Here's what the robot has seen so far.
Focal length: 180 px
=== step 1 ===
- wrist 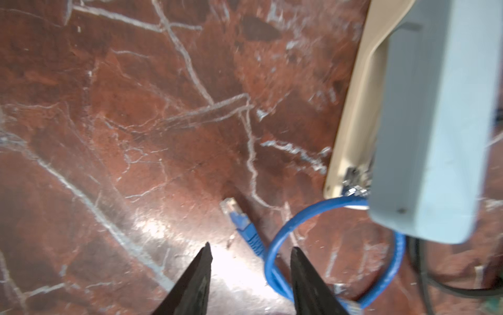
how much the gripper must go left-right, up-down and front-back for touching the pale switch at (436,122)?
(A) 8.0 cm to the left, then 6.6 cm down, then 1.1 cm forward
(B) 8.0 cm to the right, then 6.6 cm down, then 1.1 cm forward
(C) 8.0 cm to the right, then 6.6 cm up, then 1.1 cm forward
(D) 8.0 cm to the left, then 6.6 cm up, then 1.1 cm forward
(C)

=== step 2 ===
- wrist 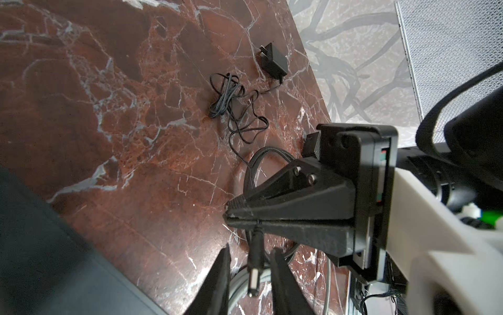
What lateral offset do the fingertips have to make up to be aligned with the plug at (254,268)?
0.3 cm to the right

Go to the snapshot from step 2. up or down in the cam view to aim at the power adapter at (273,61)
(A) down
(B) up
(B)

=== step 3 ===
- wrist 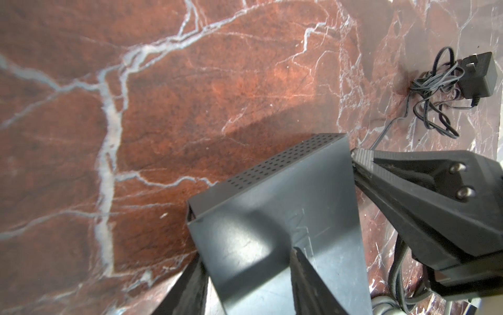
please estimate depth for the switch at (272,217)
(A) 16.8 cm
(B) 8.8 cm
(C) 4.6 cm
(B)

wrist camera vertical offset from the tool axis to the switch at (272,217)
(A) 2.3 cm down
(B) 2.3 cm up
(B)

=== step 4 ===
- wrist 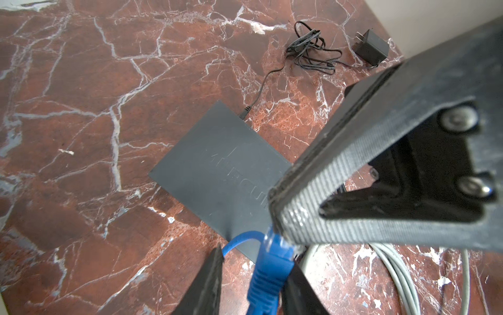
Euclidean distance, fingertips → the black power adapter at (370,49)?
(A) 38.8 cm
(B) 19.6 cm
(A)

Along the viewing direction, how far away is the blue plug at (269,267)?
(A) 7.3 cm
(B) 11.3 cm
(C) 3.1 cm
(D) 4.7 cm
(A)

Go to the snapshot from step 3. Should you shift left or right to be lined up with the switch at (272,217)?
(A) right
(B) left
(A)

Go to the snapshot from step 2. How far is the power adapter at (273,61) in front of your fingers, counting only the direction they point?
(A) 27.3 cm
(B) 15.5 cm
(A)

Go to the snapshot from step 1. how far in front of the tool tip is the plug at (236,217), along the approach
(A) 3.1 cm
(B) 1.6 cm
(A)

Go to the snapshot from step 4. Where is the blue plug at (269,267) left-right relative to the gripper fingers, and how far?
0.8 cm to the right

